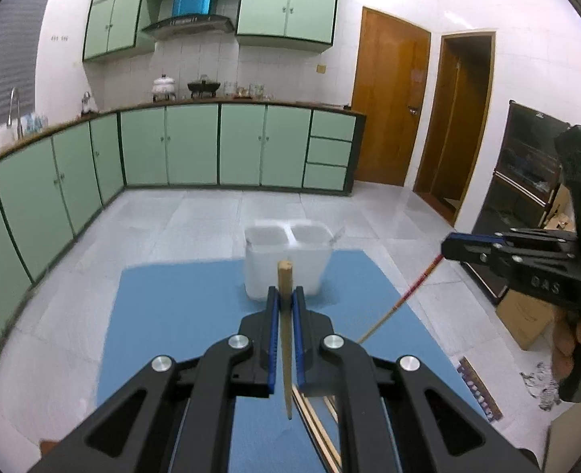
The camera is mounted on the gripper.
- Guess how far point <406, 44> is from the lens.
- about 1.9 m
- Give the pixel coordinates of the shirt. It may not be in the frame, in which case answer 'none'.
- none
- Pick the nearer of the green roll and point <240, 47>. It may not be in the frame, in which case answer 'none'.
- none
- Find a white two-cup holder and give the pixel. It may not be in the frame, in which case answer 'none'.
- <261, 277>
- Which has more distance from the camera: the plain wooden chopstick or point <492, 185>? It may not be in the frame, in which case answer 'none'.
- point <492, 185>
